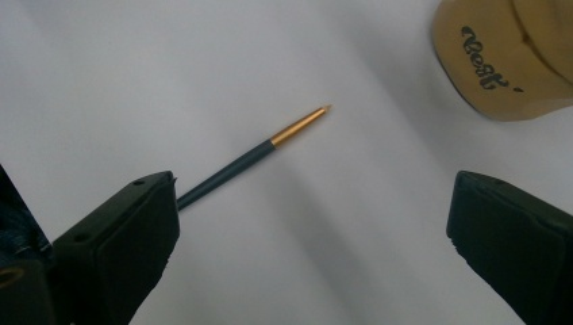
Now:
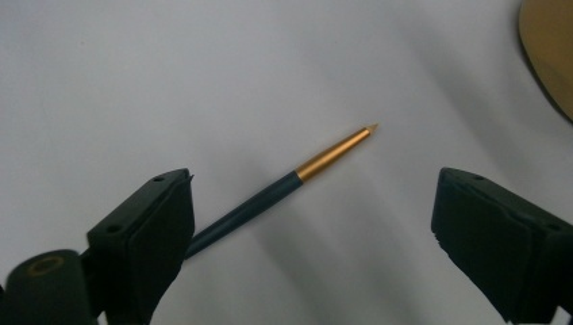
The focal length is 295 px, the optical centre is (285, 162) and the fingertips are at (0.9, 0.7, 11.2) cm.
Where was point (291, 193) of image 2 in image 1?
[267, 156]
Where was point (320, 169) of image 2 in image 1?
[289, 138]
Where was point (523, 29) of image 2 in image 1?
[436, 38]
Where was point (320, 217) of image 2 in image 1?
[293, 175]
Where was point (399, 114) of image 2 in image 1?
[347, 98]
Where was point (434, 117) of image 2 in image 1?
[374, 101]
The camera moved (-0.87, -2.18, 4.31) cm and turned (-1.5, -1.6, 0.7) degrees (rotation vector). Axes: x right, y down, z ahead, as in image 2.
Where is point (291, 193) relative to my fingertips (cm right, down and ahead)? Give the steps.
Match in image 1: (267, 156)
Lens distortion: small
With the camera's turn undone = (267, 156) rotated by (1.5, 1.6, -0.7) degrees = (275, 148)
Disparity in y = 148 - 193 = -45 px
Pixels from centre = 148 - 162 = -14 px
Depth = (focal length * move down - pixels from centre * move ahead) / disparity = (295 * (-2.18) - (-14) * 4.31) / (-45) = (-643.1 - (-60.34)) / (-45) = -582.76 / (-45) = 13.0 cm
Right of the camera = (x - centre x) * depth / focal length = (291 - 285) * 13.0 / 295 = 0.3 cm
Down from the camera = (y - centre y) * depth / focal length = (193 - 162) * 13.0 / 295 = 1.4 cm
From the fingertips = (right, down, depth) - fingertips = (0.3, 1.4, 13.0) - (0.9, 0.7, 11.2) = (-0.6, 0.7, 1.8) cm
Would closing now pinch that exact spot? maybe
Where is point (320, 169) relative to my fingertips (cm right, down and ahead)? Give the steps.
Match in image 1: (289, 138)
Lens distortion: small
With the camera's turn undone = (289, 138) rotated by (1.5, 1.6, -0.7) degrees = (297, 130)
Disparity in y = 130 - 169 = -39 px
Pixels from centre = 130 - 162 = -32 px
Depth = (focal length * move down - pixels from centre * move ahead) / disparity = (295 * (-2.18) - (-32) * 4.31) / (-39) = (-643.1 - (-137.92)) / (-39) = -505.18 / (-39) = 13.0 cm
Right of the camera = (x - centre x) * depth / focal length = (320 - 285) * 13.0 / 295 = 1.5 cm
Down from the camera = (y - centre y) * depth / focal length = (169 - 162) * 13.0 / 295 = 0.3 cm
From the fingertips = (right, down, depth) - fingertips = (1.5, 0.3, 13.0) - (0.9, 0.7, 11.2) = (0.6, -0.4, 1.8) cm
Would closing now pinch that exact spot? no
